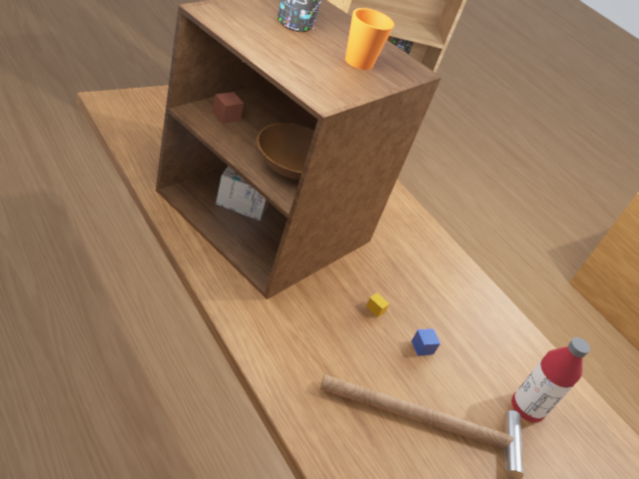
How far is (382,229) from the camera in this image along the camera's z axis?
4.541 feet

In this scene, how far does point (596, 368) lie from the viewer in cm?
237.7

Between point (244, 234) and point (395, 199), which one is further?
point (395, 199)

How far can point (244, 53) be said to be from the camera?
975 mm

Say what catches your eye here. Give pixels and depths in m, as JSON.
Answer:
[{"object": "cube", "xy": [228, 107], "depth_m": 1.143}, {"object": "bowl", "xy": [286, 148], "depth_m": 1.145}]

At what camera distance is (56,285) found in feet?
6.613

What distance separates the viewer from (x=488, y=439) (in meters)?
1.038

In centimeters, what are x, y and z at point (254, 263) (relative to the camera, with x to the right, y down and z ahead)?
(-12.0, 4.5, 119.8)

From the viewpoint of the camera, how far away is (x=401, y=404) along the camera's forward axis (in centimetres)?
103.5

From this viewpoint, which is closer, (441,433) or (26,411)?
(441,433)

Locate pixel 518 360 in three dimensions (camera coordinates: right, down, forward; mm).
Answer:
(368, 224, 1208)

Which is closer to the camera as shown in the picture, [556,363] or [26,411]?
[556,363]

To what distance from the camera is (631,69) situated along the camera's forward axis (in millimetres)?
4719

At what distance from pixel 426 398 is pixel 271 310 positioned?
0.302 metres

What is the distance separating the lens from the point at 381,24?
3.384 feet

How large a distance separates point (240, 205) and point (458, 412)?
1.827ft

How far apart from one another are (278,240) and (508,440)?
0.541 meters

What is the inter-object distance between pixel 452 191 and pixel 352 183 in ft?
6.396
